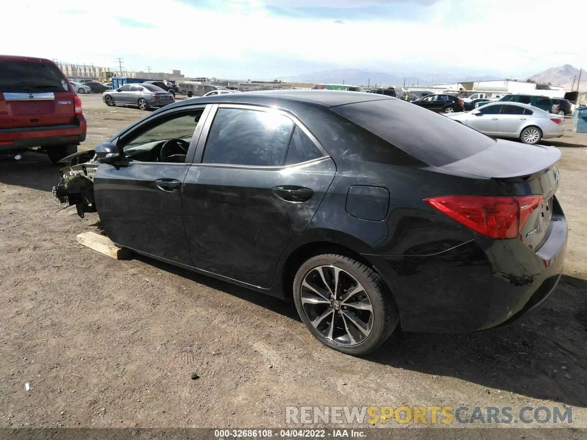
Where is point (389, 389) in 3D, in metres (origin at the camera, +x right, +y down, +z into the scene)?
(0.60, 1.06, 2.63)

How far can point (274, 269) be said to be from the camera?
3129 millimetres

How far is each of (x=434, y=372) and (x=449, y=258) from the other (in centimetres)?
89

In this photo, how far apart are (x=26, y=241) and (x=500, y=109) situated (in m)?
15.9

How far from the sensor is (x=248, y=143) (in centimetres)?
325

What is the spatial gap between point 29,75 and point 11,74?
1.00 ft

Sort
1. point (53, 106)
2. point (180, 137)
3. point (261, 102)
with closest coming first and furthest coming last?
point (261, 102) < point (180, 137) < point (53, 106)

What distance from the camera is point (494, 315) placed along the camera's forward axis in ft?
7.98

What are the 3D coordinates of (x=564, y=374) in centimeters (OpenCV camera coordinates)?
(176, 100, 274)

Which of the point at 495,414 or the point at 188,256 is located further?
the point at 188,256

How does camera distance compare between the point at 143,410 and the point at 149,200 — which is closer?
the point at 143,410

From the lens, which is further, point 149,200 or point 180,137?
point 180,137

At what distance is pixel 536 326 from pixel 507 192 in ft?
4.98

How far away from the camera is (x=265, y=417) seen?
242 cm

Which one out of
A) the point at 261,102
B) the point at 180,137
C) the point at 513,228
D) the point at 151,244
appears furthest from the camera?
the point at 180,137

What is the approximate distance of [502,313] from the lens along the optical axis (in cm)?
243

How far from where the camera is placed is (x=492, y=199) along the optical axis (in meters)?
2.33

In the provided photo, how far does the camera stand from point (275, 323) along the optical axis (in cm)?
338

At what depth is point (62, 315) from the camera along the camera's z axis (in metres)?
3.48

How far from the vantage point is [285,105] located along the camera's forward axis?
10.3 feet

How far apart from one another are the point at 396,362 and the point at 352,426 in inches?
26.7

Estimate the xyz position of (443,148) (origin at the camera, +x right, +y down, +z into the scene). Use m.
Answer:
(1.01, -0.48, 2.86)

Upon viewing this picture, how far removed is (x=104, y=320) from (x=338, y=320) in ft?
6.22
